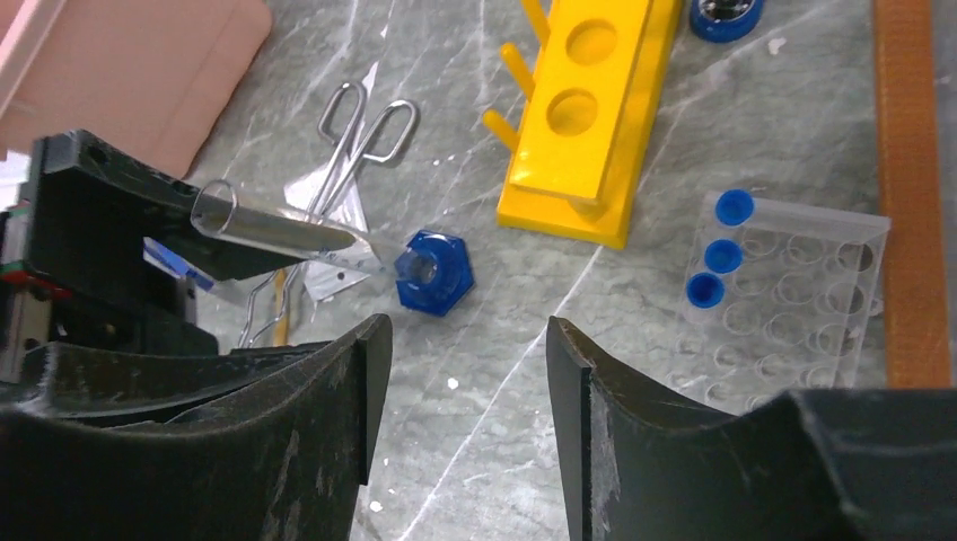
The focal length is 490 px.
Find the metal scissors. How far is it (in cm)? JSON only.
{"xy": [324, 202], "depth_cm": 35.3}
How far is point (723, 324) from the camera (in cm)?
25.4
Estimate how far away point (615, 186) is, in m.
0.270
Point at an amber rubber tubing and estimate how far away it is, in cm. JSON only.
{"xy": [915, 276], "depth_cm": 21.1}
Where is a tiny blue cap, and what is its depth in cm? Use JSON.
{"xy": [736, 202], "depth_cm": 18.3}
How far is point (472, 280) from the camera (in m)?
0.306
